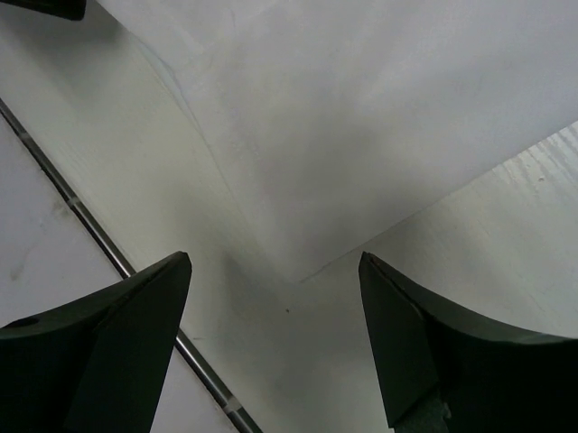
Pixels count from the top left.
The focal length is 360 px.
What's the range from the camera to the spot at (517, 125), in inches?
about 5.3 in
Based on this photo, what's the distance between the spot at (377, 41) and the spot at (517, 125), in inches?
about 2.5 in
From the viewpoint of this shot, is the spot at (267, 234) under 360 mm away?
yes
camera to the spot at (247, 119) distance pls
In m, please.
about 0.169 m
